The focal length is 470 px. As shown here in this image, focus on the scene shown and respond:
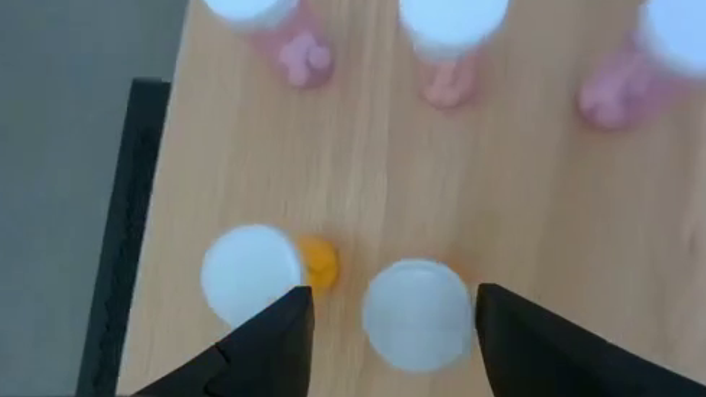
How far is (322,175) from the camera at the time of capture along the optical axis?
177 millimetres

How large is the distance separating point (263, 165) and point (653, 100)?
0.430 feet

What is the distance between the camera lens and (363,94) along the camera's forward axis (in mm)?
178

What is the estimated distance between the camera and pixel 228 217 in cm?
18.2

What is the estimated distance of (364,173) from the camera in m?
0.175

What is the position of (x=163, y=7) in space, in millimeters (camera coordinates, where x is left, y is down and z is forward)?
(470, -472, 1182)

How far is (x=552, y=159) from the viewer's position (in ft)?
0.541

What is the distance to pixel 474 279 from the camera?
16.5cm

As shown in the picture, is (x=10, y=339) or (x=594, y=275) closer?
(x=594, y=275)

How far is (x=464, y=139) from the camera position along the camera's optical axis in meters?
0.170

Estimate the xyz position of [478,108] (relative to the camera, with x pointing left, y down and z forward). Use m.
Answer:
(-0.045, -0.032, 0.170)

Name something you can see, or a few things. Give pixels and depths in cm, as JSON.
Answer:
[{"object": "white-capped bottle", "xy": [419, 312], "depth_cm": 10.4}]

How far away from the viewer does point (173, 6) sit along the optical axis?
117.6 centimetres

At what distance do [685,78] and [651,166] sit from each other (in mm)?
55

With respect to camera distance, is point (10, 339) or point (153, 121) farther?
point (10, 339)

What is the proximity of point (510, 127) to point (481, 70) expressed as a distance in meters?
0.024

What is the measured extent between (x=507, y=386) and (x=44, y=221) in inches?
53.71
